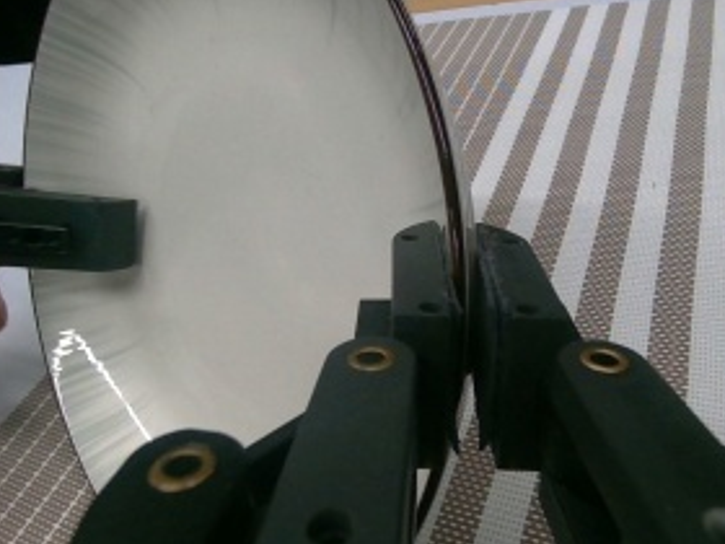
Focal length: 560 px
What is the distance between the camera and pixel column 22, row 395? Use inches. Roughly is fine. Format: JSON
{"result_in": 10}
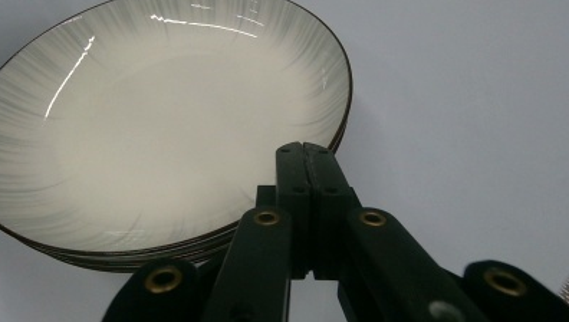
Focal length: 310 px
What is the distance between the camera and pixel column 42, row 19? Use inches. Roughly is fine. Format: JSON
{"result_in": 10}
